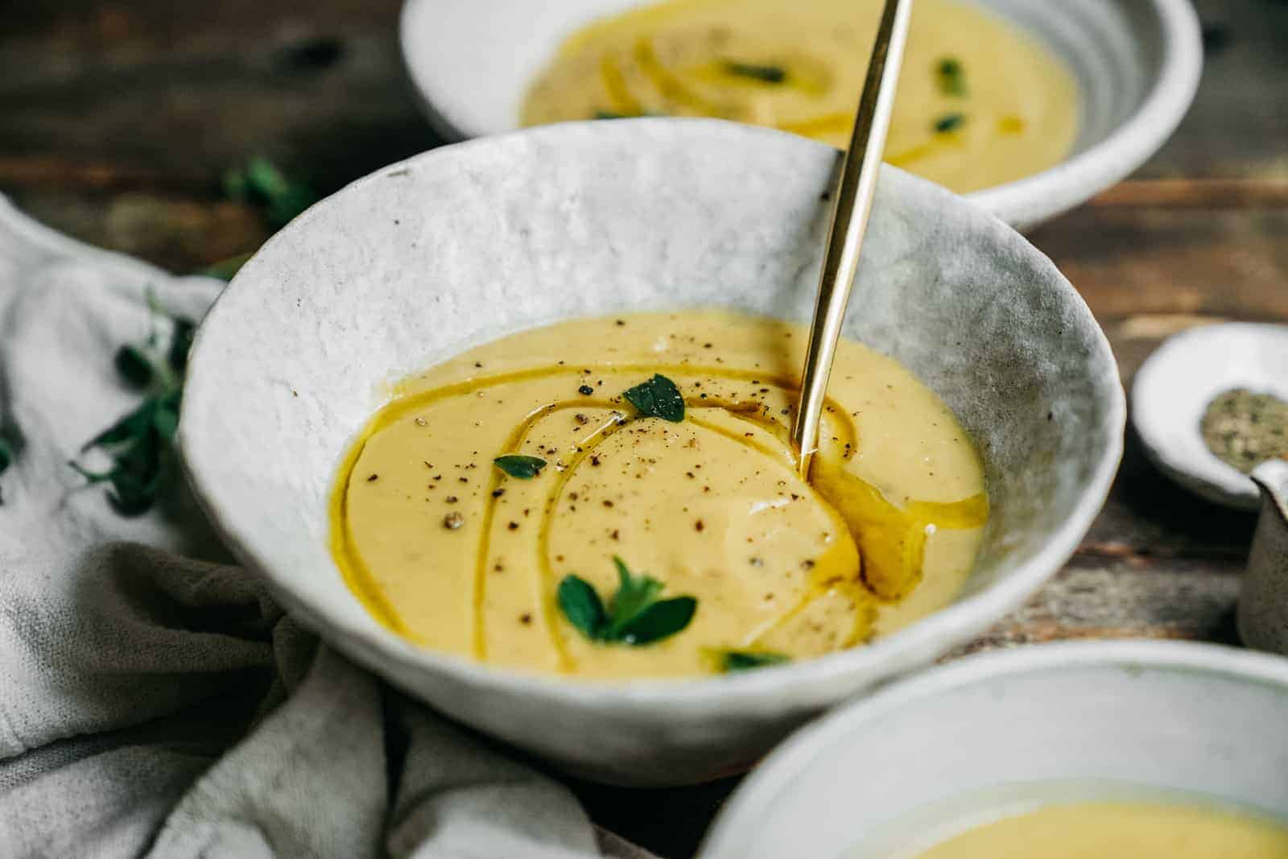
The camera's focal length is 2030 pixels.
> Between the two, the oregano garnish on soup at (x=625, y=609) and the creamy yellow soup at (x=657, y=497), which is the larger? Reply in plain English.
By real-world size, the winner out of the oregano garnish on soup at (x=625, y=609) and the creamy yellow soup at (x=657, y=497) is the creamy yellow soup.
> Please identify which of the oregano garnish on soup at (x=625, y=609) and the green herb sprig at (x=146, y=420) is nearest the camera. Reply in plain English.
Of the green herb sprig at (x=146, y=420) and the oregano garnish on soup at (x=625, y=609), the one nearer the lens is the oregano garnish on soup.
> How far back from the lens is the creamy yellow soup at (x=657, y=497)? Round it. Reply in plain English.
Measured from the camera, the creamy yellow soup at (x=657, y=497) is 37 centimetres away.
